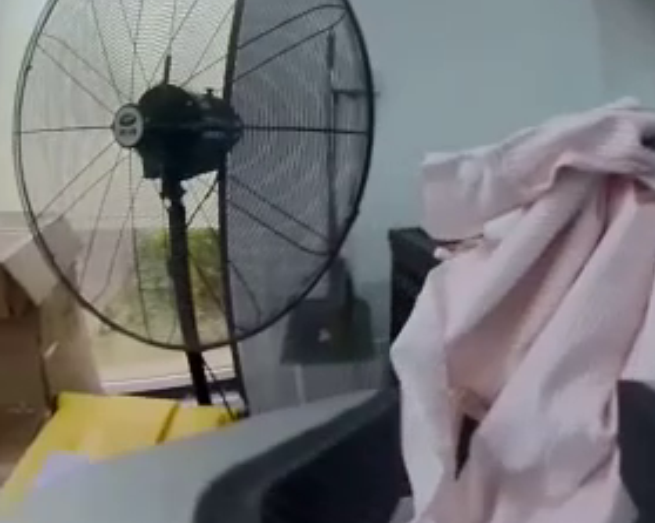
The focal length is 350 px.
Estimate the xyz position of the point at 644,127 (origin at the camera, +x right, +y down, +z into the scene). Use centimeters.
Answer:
(16.9, -7.5, 13.2)

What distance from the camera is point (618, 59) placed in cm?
117.8

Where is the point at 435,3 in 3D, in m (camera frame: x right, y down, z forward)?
(0.273, -0.831, 0.939)

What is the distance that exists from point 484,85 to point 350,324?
93.5cm

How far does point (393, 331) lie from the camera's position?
939 millimetres

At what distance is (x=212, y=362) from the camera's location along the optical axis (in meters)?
1.47

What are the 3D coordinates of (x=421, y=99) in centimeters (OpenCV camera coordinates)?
(27.0, -52.4, 105.4)

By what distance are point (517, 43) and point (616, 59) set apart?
0.75 meters

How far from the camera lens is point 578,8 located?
40.56 inches

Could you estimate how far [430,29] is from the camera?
0.97 m

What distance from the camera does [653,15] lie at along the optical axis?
1.12 metres

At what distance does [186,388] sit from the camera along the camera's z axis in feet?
4.94

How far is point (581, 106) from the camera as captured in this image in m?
1.22

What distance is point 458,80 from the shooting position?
105.6cm
